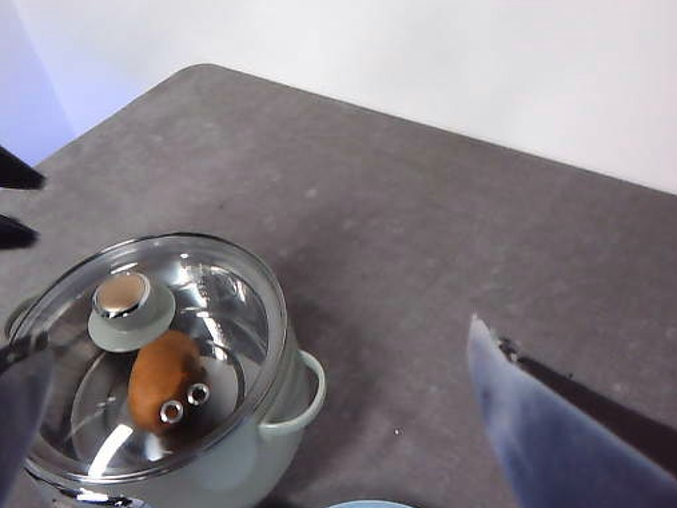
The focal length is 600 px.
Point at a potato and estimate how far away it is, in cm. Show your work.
Location: (163, 380)
Edges: (141, 429), (184, 333)
Size in the image = √((184 - 141)² + (429 - 333)²) = 105 px
Real size ≈ 8.7 cm
Distance = focal length · real size / size in the image = 600 · 8.7 / 105 = 49.7 cm
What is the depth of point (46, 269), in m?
0.764
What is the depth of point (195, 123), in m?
0.956
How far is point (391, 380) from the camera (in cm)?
58.1
